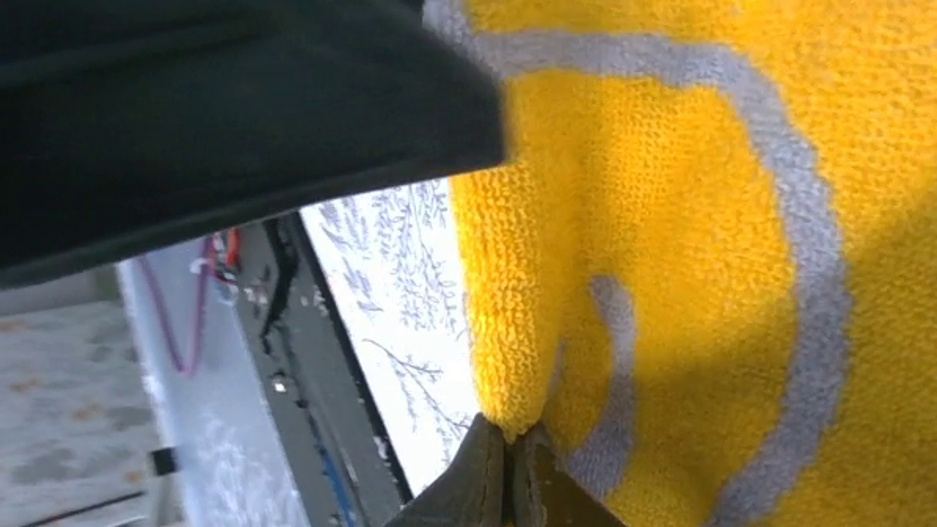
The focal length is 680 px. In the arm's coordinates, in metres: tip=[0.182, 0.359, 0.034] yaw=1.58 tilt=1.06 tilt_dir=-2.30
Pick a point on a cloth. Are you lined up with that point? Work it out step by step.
Cloth: pixel (816, 229)
Where the gripper would land if lowered straight down: (563, 409)
Gap right in the image ≈ 0.052 m
Gap up in the image ≈ 0.044 m
Image right, in the arm's axes = (cos(yaw), sin(yaw)) = (cos(1.58), sin(1.58)) = (-0.009, 1.000)
Image up, in the arm's axes = (-sin(yaw), cos(yaw)) = (-1.000, -0.009)
Move = gap right · image right + gap up · image up = 0.052 · (-0.009, 1.000) + 0.044 · (-1.000, -0.009) = (-0.044, 0.052) m
New position = tip + move = (0.182, 0.359) + (-0.044, 0.052) = (0.138, 0.411) m
Distance to move = √((-0.044)² + 0.052²) = 0.068 m
Lined up (within 0.02 m)? 0.068 ≥ 0.02, so no
